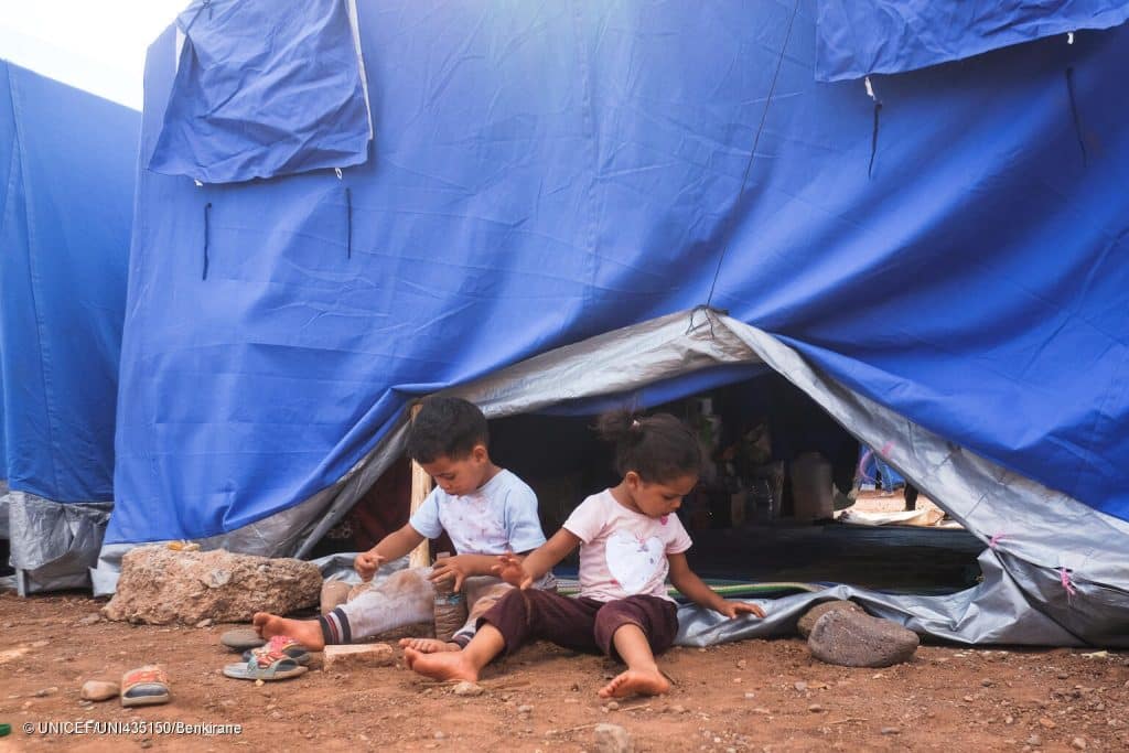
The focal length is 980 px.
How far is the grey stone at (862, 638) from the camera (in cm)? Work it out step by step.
Edges: (809, 631), (916, 651)
Physical size ≈ 27.2 cm
Size in pixels = √((916 − 809)² + (651 − 631)²) = 109 px
Distance from the camera = focal length × physical size / size in pixels = 980 × 27.2 / 109 = 244.6 cm
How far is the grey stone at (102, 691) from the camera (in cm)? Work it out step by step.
Edges: (80, 691), (119, 691)
Physical size ≈ 8.8 cm
Size in pixels = 119 − 80 = 39 px
Distance from the camera = focal length × physical size / size in pixels = 980 × 8.8 / 39 = 221.1 cm
